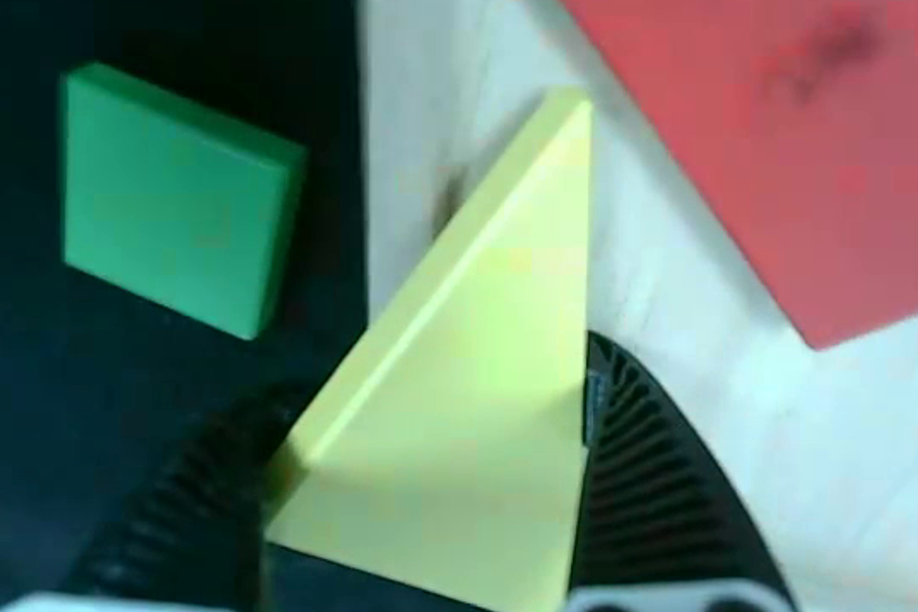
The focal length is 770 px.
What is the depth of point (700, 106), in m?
0.092
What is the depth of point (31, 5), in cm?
11.6
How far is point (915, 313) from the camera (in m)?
0.100
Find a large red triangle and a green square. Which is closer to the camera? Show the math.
Large red triangle: at (809, 123), depth ~ 9.0 cm
Green square: at (175, 199), depth ~ 11.7 cm
Comparison: 9.0 < 11.7
Closer to the camera: large red triangle
